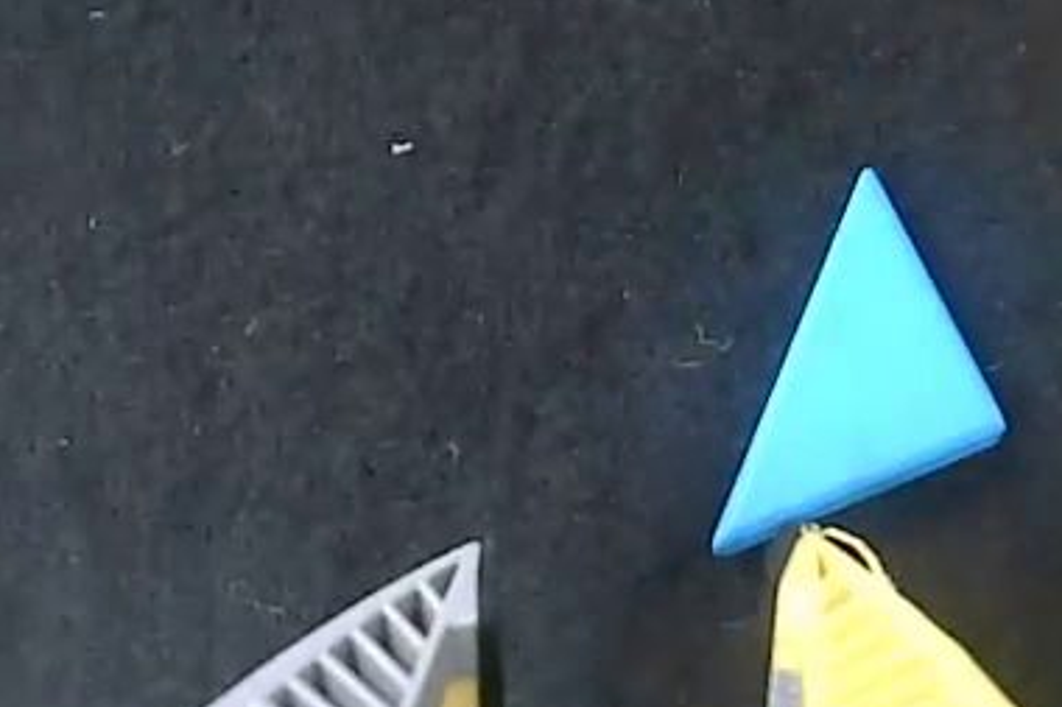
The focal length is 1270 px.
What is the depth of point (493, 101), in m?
0.164
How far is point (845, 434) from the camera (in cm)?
13.8
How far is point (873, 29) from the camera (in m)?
0.154
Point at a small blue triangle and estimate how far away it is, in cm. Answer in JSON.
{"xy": [859, 378], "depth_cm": 13.9}
